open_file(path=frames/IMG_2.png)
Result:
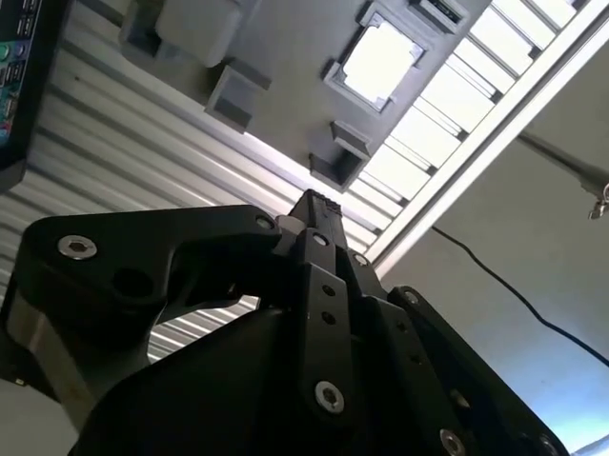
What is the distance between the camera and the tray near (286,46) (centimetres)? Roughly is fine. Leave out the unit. 29
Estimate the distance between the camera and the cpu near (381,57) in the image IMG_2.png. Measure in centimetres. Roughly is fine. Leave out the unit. 28
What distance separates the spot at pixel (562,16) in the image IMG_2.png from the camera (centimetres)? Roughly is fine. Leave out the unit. 28
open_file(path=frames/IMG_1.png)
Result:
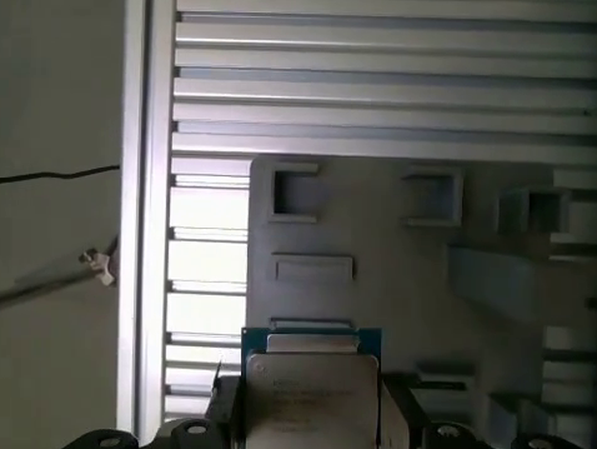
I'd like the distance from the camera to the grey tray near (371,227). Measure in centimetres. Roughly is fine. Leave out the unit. 36
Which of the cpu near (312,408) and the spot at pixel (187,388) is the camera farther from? spot at pixel (187,388)
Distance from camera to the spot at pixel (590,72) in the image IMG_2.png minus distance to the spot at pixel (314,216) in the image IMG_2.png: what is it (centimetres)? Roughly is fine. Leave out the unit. 93
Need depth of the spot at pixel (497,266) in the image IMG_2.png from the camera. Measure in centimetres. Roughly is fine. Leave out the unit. 143
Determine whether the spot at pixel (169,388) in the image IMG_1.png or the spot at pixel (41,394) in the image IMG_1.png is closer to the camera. spot at pixel (169,388) in the image IMG_1.png
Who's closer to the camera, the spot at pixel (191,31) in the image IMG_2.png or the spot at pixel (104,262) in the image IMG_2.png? spot at pixel (104,262) in the image IMG_2.png
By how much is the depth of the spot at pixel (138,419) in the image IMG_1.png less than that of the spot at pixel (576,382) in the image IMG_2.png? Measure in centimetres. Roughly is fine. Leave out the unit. 145
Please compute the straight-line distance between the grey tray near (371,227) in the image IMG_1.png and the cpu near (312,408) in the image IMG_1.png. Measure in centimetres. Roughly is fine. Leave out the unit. 22
